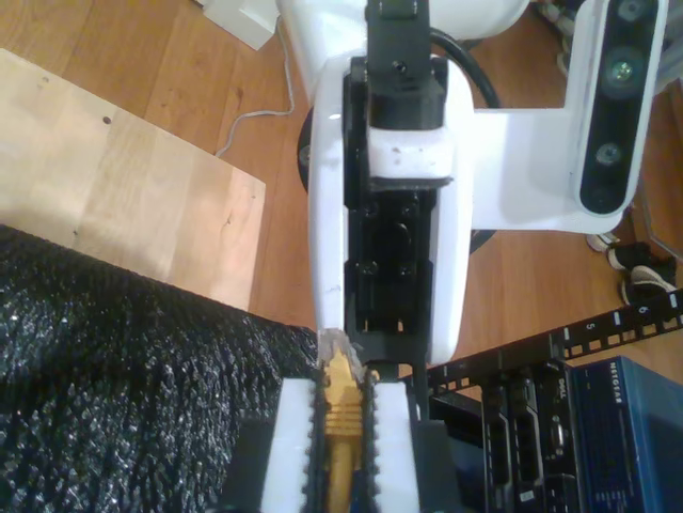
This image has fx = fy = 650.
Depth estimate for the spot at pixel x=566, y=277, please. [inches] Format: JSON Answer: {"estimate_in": 103.6}
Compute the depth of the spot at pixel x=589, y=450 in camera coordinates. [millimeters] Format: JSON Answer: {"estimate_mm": 481}
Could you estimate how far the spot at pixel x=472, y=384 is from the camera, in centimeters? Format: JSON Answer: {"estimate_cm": 59.3}
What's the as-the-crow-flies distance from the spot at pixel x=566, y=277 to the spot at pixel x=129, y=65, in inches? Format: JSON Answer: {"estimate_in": 71.3}
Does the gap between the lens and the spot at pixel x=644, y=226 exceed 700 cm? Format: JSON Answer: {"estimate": false}
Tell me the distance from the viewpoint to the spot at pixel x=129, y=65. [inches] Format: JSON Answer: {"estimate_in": 67.5}
